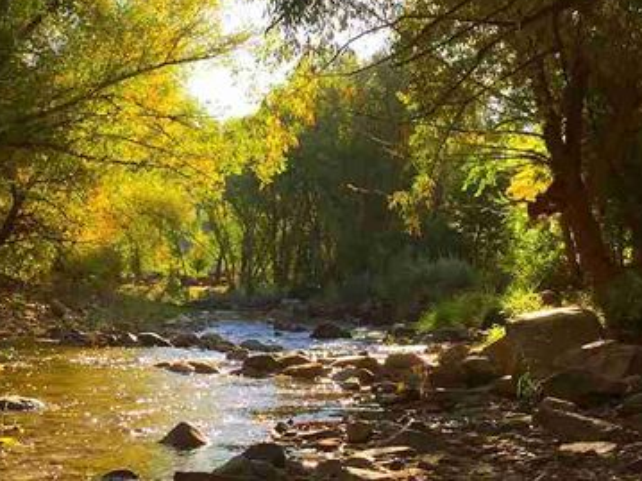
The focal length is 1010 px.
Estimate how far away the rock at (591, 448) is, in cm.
640.6
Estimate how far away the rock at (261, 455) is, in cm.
640.2
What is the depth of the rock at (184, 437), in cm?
748.8
